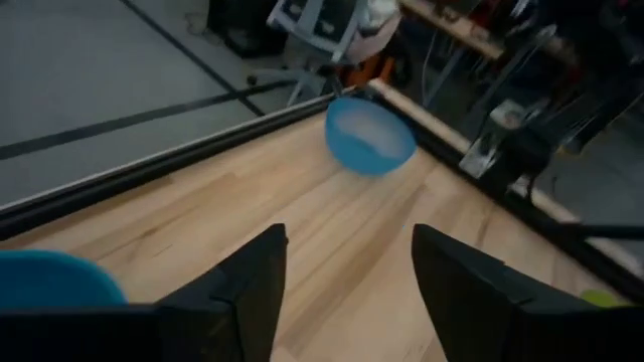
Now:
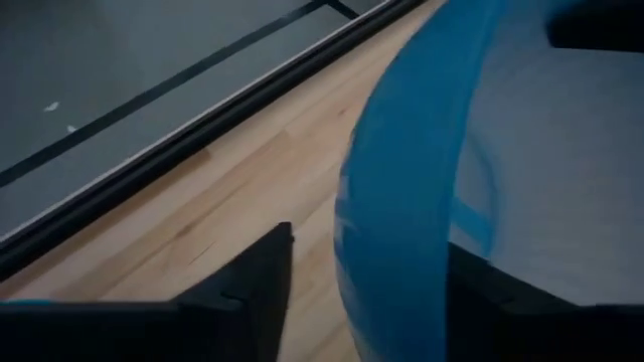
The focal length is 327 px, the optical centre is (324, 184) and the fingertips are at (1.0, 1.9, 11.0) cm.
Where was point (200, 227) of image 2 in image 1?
[164, 230]
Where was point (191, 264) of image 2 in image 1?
[156, 256]
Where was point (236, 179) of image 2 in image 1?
[195, 200]
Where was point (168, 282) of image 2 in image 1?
[134, 267]
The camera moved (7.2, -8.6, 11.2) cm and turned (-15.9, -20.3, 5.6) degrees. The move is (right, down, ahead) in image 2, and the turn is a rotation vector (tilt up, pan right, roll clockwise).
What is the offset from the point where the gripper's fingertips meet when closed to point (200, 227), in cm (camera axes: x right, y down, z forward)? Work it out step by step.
In image 1: (164, 230)
Lens distortion: small
Corrected for the turn = (164, 230) rotated by (15.9, 20.3, -5.6) degrees = (292, 146)
Parallax in x = 292 - 200 = 92 px
Pixels from centre = 292 - 324 = -32 px
Depth = (focal length · move right - pixels from centre · move ahead) / parallax = (327 · 7.2 - (-32) · 11.2) / 92 = (2354.4 - (-358.4)) / 92 = 2712.8 / 92 = 29.5 cm
Right of the camera = (x - centre x) · depth / focal length = (200 - 324) · 29.5 / 327 = -11.2 cm
Down from the camera = (y - centre y) · depth / focal length = (227 - 184) · 29.5 / 327 = 3.9 cm
From the fingertips = (right, down, depth) - fingertips = (-11.2, 3.9, 29.5) - (1.0, 1.9, 11.0) = (-12.2, 2.0, 18.5) cm
Between the fingers? no
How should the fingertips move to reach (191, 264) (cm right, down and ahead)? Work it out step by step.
In image 1: (156, 256)
Lens distortion: small
Corrected for the turn = (156, 256) rotated by (15.9, 20.3, -5.6) degrees = (290, 170)
Parallax in x = 290 - 191 = 99 px
Pixels from centre = 290 - 324 = -34 px
Depth = (focal length · move right - pixels from centre · move ahead) / parallax = (327 · 7.2 - (-34) · 11.2) / 99 = (2354.4 - (-380.8)) / 99 = 2735.2 / 99 = 27.6 cm
Right of the camera = (x - centre x) · depth / focal length = (191 - 324) · 27.6 / 327 = -11.2 cm
Down from the camera = (y - centre y) · depth / focal length = (264 - 184) · 27.6 / 327 = 6.8 cm
From the fingertips = (right, down, depth) - fingertips = (-11.2, 6.8, 27.6) - (1.0, 1.9, 11.0) = (-12.2, 4.9, 16.6) cm
Between the fingers? no
